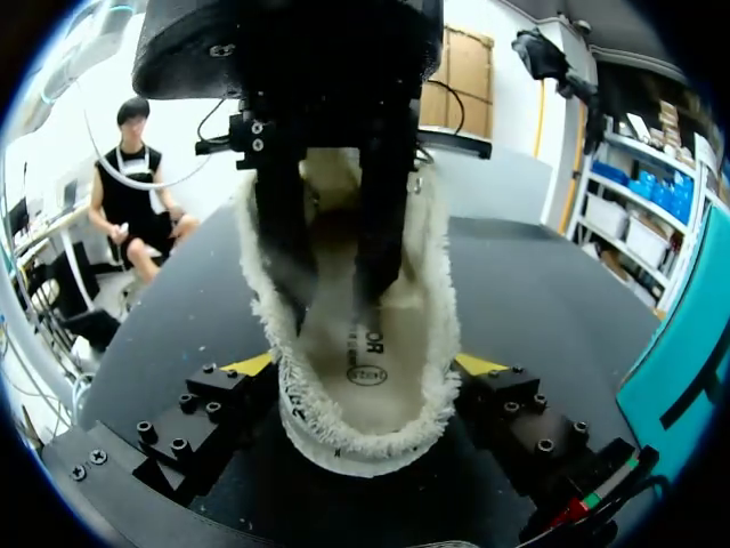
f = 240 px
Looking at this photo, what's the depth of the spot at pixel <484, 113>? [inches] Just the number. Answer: 50.2
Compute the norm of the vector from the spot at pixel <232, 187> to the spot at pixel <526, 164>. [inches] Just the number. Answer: 62.6
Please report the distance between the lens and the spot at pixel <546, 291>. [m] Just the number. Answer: 0.203
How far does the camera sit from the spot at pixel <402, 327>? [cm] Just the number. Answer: 10.8
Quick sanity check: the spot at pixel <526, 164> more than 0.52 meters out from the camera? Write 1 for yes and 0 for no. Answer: 0
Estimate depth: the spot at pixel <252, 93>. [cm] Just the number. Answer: 6.5
